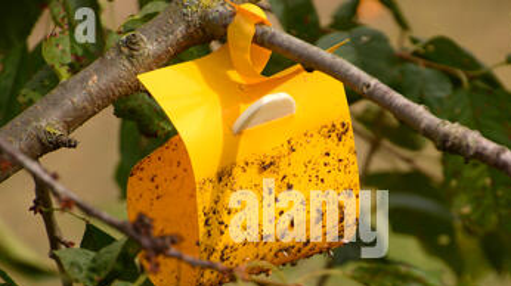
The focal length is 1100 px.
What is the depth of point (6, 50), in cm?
76.0
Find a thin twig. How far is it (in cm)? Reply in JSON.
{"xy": [55, 245], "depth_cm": 63.7}
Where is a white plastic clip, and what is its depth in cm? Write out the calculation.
Location: (265, 111)
Opposite edges: (232, 127), (293, 99)
Size in pixels = sqrt((293 - 232)**2 + (127 - 99)**2) = 67 px
True size ~ 3.5 cm
Distance = focal length * true size / size in pixels = 1100 * 3.5 / 67 = 57.5 cm
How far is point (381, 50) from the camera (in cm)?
71.9
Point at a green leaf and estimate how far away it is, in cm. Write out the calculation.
Location: (479, 177)
Opposite edges: (477, 229), (492, 90)
Size in pixels = sqrt((492 - 477)**2 + (229 - 90)**2) = 140 px
True size ~ 9.6 cm
Distance = focal length * true size / size in pixels = 1100 * 9.6 / 140 = 75.4 cm
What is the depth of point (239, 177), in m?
0.585
